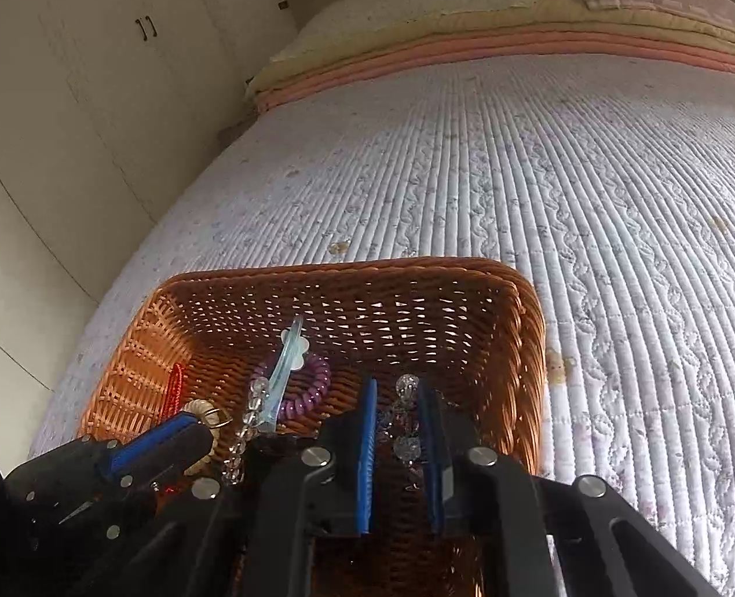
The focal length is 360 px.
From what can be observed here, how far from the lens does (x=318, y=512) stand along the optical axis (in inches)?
2.72

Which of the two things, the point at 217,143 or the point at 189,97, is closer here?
the point at 189,97

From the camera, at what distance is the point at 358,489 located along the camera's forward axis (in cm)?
7.3

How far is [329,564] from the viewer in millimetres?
143

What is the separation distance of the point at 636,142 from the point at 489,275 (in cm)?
34.1

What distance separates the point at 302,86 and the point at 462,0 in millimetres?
499

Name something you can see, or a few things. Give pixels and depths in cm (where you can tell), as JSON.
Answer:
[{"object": "wicker basket", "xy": [342, 268], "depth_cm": 19.5}, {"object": "small metal ring", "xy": [219, 417]}, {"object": "white quilted bedspread", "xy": [661, 216], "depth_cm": 22.0}]

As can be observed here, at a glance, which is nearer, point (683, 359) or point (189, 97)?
point (683, 359)

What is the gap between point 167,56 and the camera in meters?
1.142

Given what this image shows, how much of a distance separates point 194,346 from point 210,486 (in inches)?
9.51

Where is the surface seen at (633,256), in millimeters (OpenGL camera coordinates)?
(194, 32, -207)

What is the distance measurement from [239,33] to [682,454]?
2.105 m

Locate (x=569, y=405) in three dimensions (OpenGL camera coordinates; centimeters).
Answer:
(10.8, -5.8, -16.4)

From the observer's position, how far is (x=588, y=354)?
0.178 metres

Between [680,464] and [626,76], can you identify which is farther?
[626,76]

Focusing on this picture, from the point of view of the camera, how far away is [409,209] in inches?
12.95

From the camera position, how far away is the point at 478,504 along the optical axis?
6.8 centimetres

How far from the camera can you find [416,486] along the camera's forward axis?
15.8 cm
